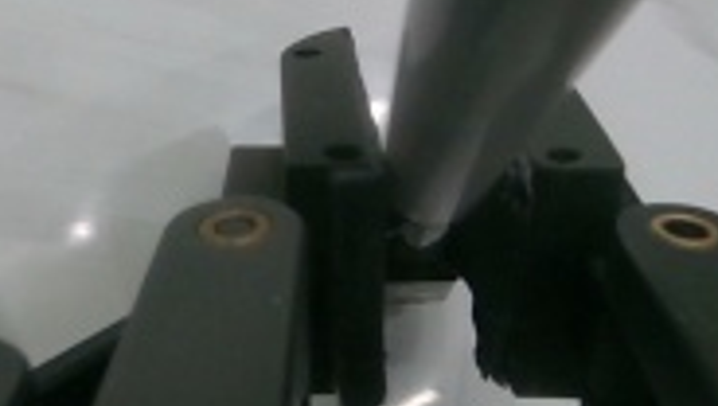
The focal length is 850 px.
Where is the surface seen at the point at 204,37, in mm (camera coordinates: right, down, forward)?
(-21, -23, 117)

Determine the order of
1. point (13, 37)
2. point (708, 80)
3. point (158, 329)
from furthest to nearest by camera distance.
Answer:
point (708, 80) → point (13, 37) → point (158, 329)

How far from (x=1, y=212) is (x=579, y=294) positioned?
66 millimetres

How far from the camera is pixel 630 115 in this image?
15.4 centimetres

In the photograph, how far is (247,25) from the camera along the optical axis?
12.1 cm

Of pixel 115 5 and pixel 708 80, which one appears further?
pixel 708 80

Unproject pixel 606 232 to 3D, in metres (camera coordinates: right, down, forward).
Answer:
(0.025, 0.003, 0.087)

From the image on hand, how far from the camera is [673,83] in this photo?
163 mm

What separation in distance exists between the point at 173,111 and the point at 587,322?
59 millimetres

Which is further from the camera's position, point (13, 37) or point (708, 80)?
point (708, 80)

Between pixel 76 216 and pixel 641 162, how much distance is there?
0.099m

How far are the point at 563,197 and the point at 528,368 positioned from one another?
2.0 centimetres

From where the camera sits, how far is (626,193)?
88mm

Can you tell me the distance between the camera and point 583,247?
0.087m

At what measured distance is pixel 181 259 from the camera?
74mm

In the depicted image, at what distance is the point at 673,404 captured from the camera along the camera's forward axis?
0.067 metres

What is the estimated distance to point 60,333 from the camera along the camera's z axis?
0.327 ft

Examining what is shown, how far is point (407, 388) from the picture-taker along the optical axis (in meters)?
0.114

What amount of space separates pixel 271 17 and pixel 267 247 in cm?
5.6

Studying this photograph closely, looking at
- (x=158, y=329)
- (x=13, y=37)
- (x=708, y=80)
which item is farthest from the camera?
(x=708, y=80)

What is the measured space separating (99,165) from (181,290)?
42 mm

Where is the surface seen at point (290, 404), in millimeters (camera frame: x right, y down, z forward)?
(-5, 14, 60)
